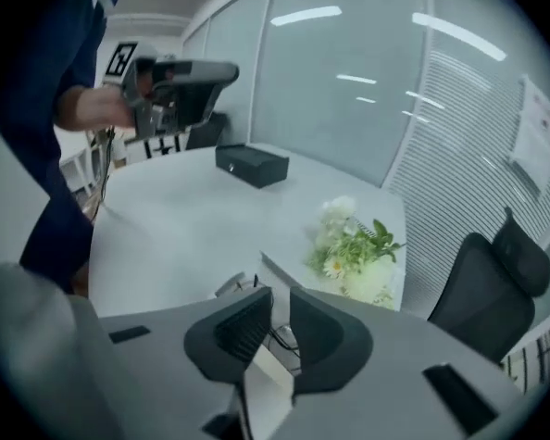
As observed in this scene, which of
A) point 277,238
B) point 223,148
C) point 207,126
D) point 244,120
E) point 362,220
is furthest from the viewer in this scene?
point 207,126

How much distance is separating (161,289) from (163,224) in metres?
0.141

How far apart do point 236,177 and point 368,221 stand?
17.05 inches

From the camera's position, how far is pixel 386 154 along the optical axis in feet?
1.832

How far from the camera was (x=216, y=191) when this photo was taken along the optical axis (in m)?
0.360

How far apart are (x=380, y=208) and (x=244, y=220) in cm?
47.4

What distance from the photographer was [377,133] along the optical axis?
1.791 feet

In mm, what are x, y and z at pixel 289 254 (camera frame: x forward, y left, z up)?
(241, -25, -60)

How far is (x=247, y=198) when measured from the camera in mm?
356

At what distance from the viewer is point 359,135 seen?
24.04 inches

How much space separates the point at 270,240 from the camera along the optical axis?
260mm

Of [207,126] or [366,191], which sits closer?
[366,191]

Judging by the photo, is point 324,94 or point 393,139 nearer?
point 393,139

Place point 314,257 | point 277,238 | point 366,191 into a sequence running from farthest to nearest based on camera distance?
point 366,191 > point 277,238 > point 314,257

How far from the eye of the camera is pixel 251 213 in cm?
31.0

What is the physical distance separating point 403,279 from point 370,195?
395 millimetres

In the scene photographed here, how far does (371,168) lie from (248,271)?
79.8 cm

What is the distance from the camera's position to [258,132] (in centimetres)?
104.8

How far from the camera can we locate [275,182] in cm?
44.7

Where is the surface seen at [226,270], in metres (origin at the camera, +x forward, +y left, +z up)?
(0.198, 0.073, -0.077)

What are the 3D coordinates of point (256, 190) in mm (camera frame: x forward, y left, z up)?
(396, 52, 85)

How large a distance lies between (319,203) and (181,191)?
39.0 cm

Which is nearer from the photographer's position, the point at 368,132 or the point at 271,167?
the point at 271,167
